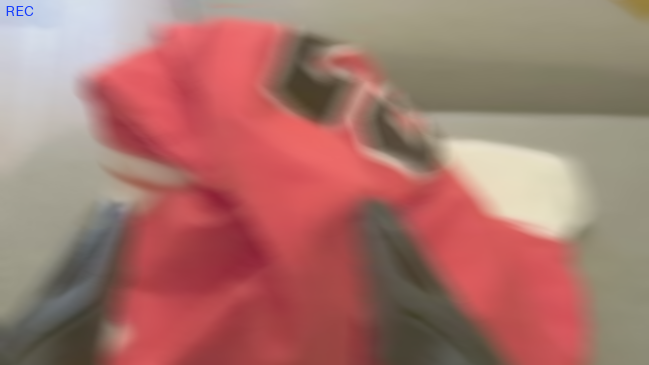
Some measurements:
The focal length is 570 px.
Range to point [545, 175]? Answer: around 375 mm
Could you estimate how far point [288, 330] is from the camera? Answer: around 161 mm
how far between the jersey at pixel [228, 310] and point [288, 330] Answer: around 17 mm
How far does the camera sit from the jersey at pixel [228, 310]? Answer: around 161 mm
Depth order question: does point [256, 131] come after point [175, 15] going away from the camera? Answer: no
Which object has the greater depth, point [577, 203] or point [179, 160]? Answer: point [577, 203]
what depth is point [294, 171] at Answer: around 162 mm
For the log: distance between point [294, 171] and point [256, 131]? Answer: around 16 mm
